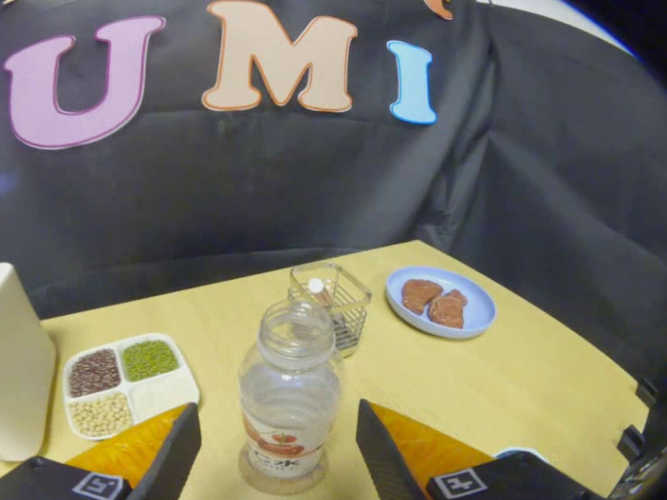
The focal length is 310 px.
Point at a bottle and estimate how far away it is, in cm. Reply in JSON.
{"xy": [288, 393], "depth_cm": 15.1}
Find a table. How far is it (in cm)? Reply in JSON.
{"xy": [526, 383], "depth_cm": 31.9}
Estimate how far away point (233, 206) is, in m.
0.593
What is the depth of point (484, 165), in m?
0.847
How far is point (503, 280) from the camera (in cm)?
92.4
